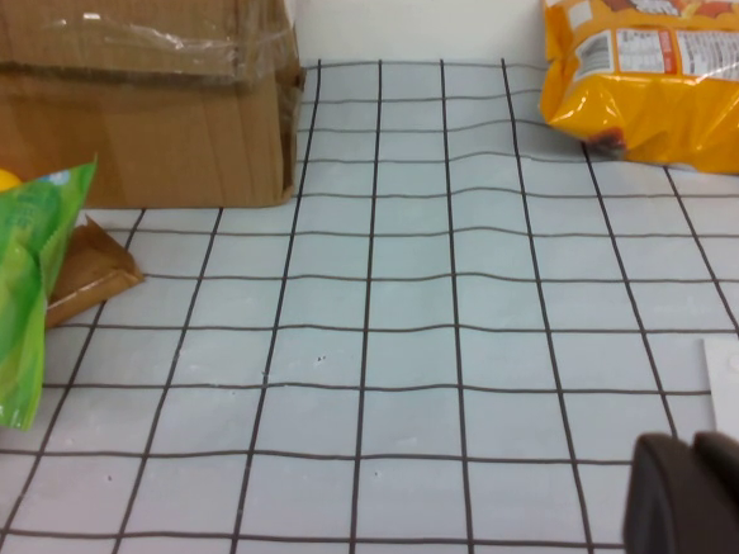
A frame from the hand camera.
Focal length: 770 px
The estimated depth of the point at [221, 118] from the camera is 44.1 cm.
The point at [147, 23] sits 38.8 cm from the camera.
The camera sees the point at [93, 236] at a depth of 45.1 cm.
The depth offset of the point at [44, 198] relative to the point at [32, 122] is -11.4 cm.
